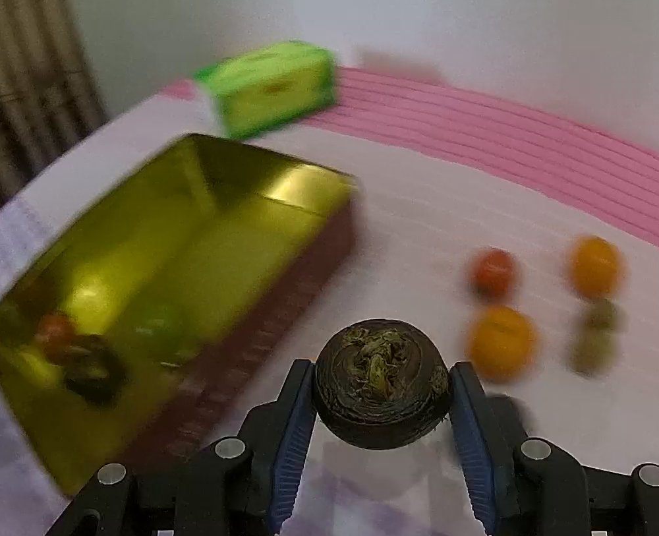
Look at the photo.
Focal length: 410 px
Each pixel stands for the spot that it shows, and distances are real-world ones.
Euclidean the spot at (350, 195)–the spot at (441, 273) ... 7.3 cm
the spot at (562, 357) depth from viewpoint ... 19.2 cm
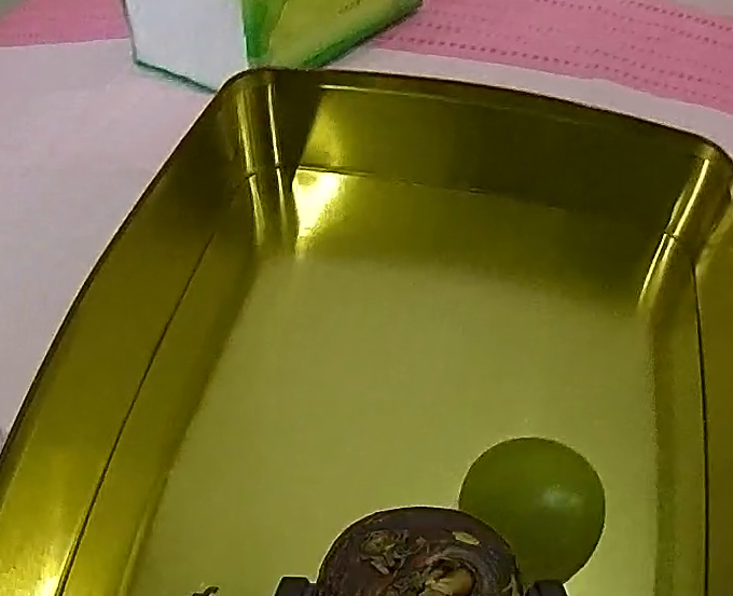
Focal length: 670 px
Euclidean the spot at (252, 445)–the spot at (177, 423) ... 2.5 cm
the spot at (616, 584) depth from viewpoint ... 15.3 cm
